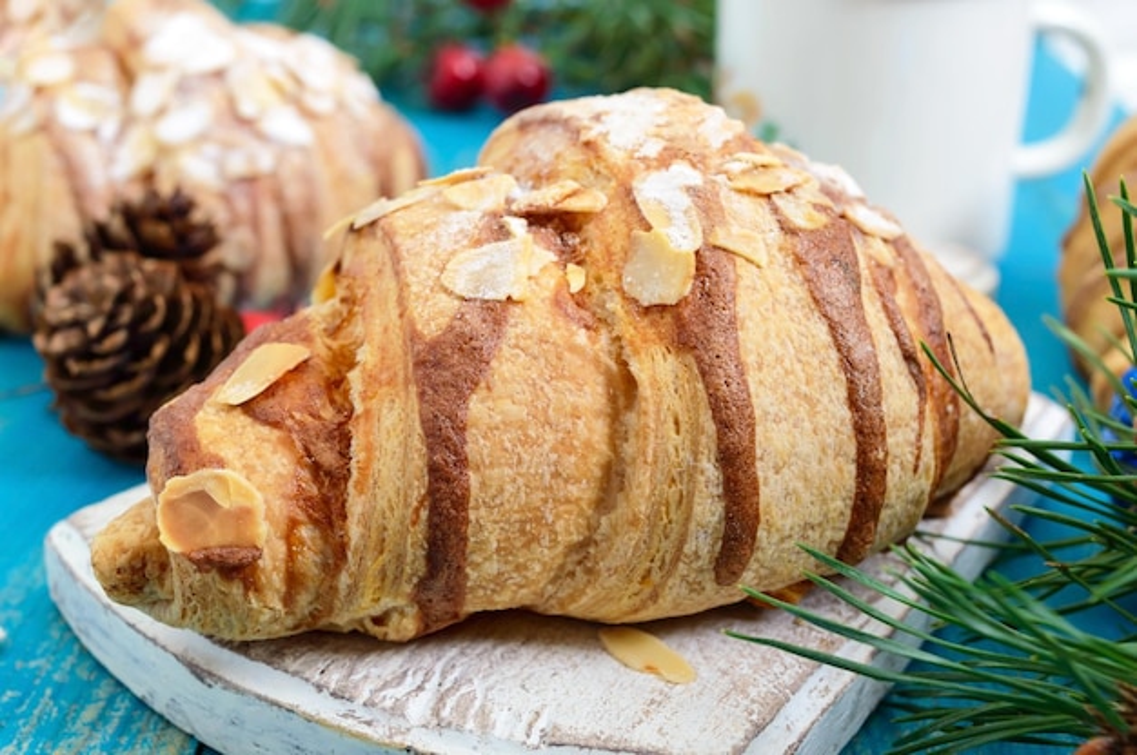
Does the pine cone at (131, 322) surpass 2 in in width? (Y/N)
N.

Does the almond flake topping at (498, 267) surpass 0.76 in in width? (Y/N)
N.

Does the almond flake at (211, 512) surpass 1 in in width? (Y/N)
N.

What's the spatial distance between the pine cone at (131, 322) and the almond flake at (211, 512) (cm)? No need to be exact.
Close to 11 cm.

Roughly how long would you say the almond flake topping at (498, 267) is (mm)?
I'd put the almond flake topping at (498, 267) at 15 mm.

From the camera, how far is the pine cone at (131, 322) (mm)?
Approximately 403 mm.

